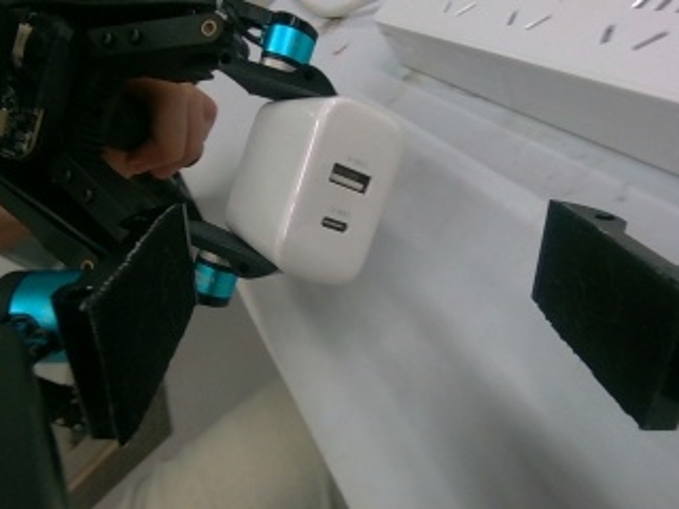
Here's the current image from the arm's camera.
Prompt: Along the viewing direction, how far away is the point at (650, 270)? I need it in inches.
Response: approximately 3 inches

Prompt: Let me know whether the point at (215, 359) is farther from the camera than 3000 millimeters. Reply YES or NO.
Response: NO

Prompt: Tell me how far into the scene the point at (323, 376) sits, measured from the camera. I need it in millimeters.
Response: approximately 169 millimeters

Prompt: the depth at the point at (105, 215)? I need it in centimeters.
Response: approximately 15 centimeters

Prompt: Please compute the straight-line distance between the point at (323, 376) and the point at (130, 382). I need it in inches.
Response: approximately 4 inches

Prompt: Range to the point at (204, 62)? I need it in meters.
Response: approximately 0.15 meters

